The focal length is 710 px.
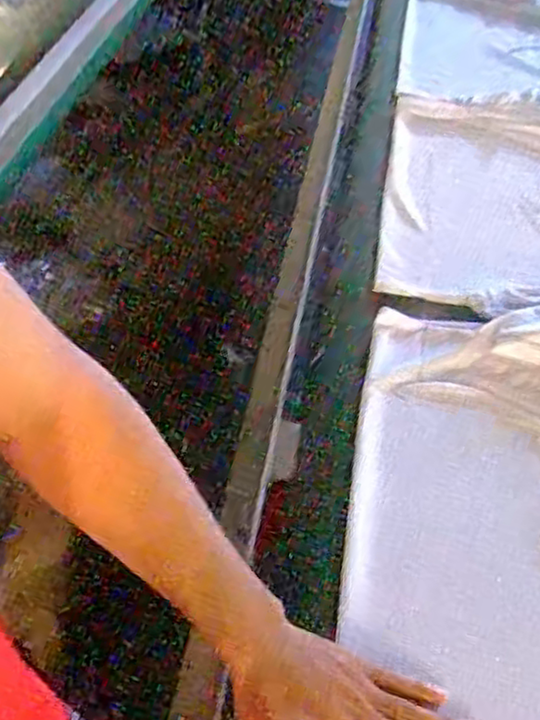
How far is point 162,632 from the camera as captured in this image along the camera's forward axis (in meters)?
0.50

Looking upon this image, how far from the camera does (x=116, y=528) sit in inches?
19.29

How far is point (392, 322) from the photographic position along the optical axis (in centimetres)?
83.8

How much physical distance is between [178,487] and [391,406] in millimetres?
333

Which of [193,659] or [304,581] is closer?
[193,659]

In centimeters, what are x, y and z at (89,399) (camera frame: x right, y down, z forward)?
(-11.7, 2.7, 46.4)

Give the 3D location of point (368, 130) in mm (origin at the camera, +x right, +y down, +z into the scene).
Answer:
(160, -366, 1172)

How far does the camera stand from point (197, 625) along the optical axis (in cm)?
49.9

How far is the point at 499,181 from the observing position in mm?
1091

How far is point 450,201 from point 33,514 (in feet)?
2.54

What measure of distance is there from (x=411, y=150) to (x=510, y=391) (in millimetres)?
496

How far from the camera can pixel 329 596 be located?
68.5 centimetres

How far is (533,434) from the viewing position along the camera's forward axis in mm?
729

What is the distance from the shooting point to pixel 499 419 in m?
0.74

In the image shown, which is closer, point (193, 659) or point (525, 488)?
point (193, 659)

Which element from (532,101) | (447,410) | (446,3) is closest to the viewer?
(447,410)

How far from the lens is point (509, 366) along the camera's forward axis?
0.79 meters

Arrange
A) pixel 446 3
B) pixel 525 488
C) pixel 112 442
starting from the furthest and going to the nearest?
pixel 446 3, pixel 525 488, pixel 112 442

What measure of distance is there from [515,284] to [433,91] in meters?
0.55

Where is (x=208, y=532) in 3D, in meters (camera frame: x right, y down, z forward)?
(-0.043, 0.125, 0.502)

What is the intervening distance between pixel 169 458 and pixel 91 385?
3.01 inches

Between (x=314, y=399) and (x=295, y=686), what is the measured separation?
1.035ft

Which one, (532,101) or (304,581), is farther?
(532,101)
